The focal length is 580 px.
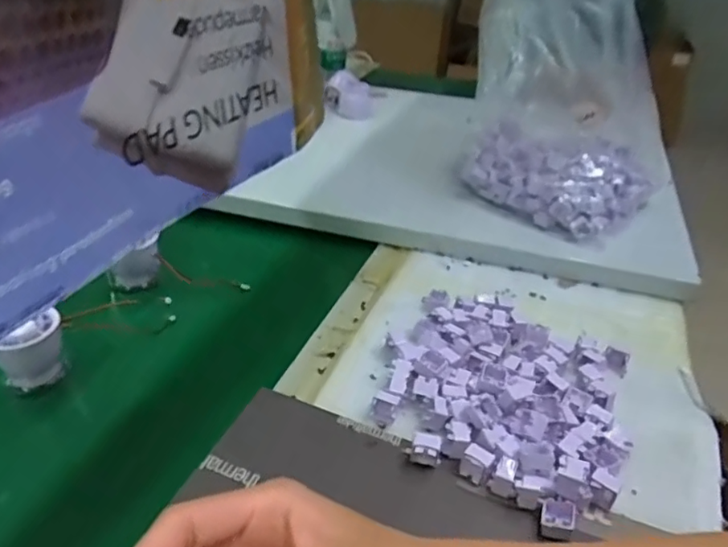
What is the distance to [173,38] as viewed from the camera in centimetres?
23.1

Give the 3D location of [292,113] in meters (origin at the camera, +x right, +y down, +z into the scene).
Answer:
(-0.039, -0.087, 0.318)

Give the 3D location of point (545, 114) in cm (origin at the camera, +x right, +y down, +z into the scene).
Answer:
(26.8, -23.5, 86.3)

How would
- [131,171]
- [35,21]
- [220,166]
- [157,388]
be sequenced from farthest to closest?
[157,388] → [220,166] → [131,171] → [35,21]

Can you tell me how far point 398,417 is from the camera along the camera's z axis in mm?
460

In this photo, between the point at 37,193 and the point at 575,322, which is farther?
the point at 575,322

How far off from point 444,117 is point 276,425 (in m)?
0.713

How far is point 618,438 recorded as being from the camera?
1.418 ft

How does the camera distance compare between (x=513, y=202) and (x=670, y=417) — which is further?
(x=513, y=202)

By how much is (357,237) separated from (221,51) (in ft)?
1.504

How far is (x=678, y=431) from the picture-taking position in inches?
17.48

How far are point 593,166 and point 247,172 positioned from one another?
0.520m

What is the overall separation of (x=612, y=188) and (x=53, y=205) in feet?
2.137

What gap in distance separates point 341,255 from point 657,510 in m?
0.427

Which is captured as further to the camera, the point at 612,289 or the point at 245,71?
the point at 612,289

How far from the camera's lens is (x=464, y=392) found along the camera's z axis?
1.526ft

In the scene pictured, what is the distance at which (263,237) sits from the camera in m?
0.712

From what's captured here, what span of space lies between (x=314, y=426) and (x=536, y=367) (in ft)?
0.634

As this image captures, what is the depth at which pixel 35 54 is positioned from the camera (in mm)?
176

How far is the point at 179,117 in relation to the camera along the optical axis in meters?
0.243

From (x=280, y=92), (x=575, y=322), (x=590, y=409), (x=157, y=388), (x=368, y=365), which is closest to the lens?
(x=280, y=92)

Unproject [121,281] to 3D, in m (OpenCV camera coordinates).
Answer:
(-0.260, 0.009, 0.624)

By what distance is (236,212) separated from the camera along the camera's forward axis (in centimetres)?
73.3
